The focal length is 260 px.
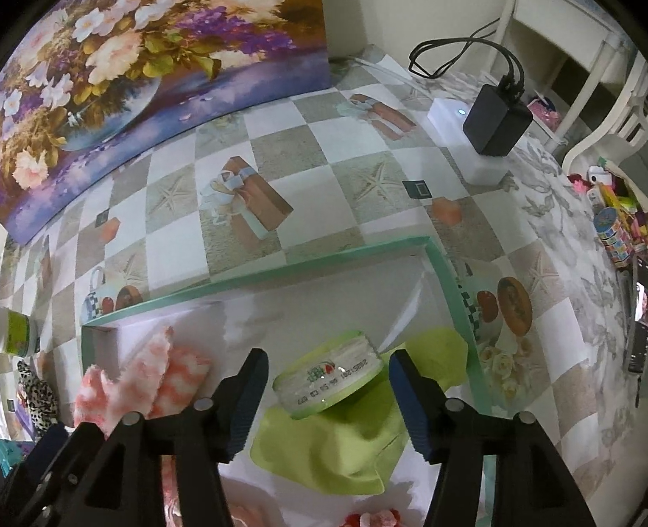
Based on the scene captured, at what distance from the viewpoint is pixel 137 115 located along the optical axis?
215 millimetres

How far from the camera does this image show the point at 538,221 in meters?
0.209

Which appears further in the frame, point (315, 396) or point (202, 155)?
point (202, 155)

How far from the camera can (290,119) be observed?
25.2 cm

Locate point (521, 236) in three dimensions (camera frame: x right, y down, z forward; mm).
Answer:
(192, -30, 201)

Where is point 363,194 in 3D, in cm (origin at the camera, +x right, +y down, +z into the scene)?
(3.3, -5.8, 21.1)

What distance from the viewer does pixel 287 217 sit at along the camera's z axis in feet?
0.670

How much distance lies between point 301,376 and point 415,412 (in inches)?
1.95

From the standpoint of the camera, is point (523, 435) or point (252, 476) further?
point (252, 476)

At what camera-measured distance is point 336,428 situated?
11.5cm

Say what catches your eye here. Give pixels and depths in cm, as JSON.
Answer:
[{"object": "lime-green cloth", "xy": [343, 444], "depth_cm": 11.2}, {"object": "fluffy pink-and-white sock", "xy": [143, 381], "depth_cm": 12.4}, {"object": "tissue pack", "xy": [328, 374], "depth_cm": 10.2}]

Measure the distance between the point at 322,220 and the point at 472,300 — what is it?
13.4cm

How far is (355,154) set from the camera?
0.228 metres

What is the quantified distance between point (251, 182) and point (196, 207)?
5.4 centimetres

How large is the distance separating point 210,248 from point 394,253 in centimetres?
14.1

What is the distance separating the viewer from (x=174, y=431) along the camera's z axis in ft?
0.198

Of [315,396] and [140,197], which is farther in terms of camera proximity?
[140,197]

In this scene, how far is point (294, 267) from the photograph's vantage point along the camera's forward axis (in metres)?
0.165
